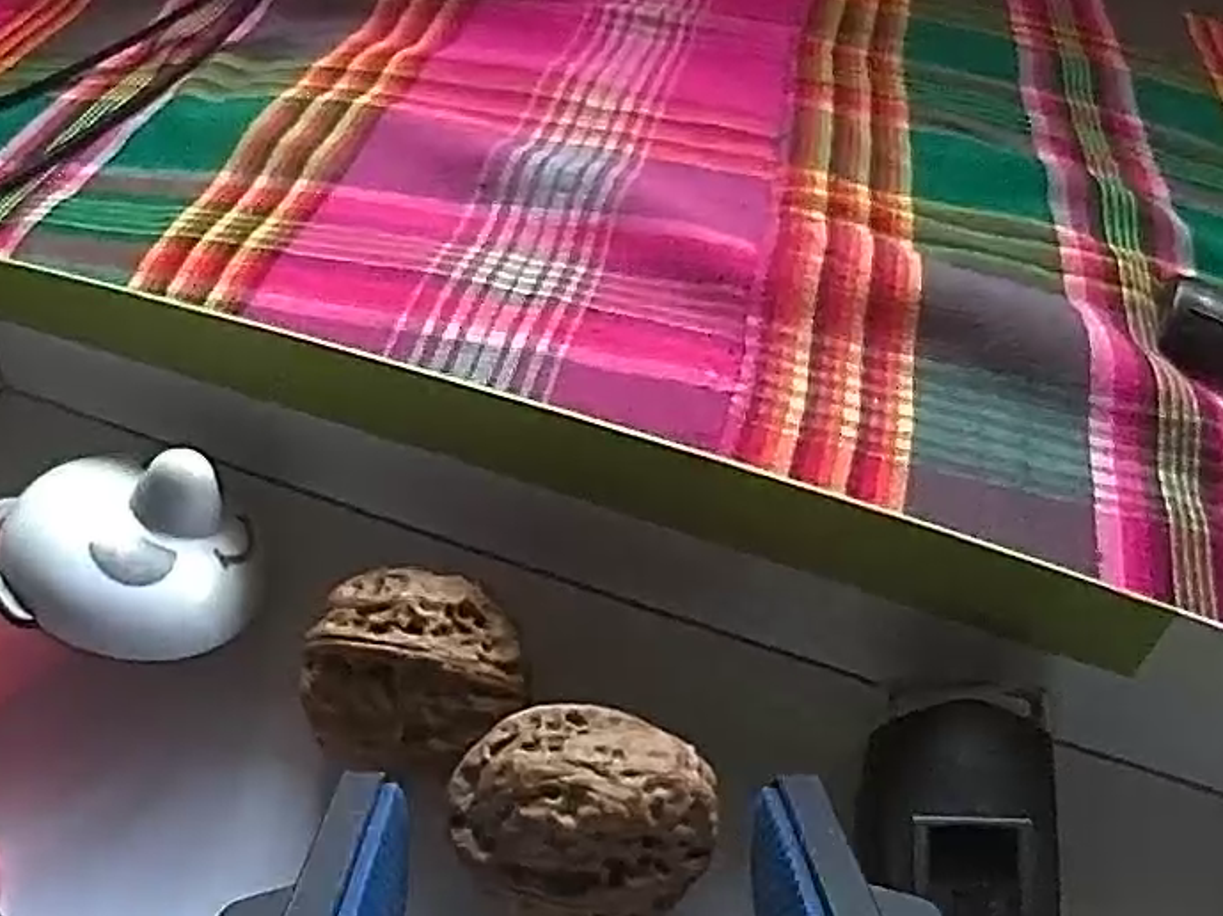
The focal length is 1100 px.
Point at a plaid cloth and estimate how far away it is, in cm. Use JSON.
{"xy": [847, 208], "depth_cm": 23.4}
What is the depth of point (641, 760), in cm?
11.7
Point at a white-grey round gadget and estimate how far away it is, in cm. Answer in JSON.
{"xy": [118, 561], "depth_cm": 13.6}
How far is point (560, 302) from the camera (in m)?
0.208
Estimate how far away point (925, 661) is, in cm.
14.4
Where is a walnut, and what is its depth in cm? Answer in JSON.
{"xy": [581, 810], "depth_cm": 11.4}
